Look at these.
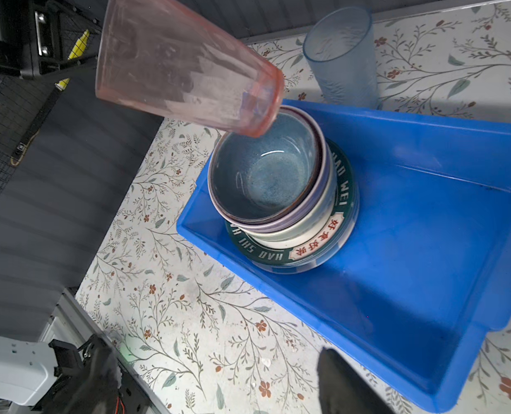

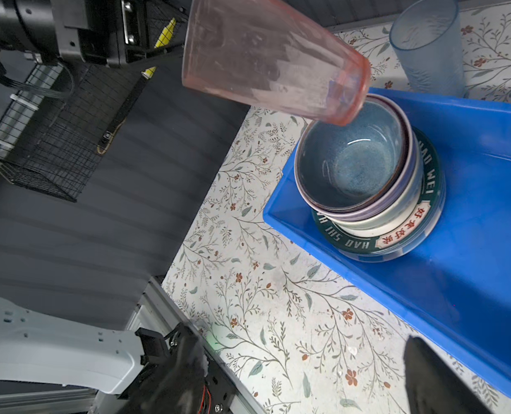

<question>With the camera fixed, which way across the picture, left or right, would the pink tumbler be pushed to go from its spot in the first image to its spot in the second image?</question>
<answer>right</answer>
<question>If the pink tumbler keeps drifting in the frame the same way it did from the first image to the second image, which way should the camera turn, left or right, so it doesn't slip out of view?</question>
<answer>right</answer>
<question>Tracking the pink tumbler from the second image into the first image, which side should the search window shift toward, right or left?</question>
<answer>left</answer>
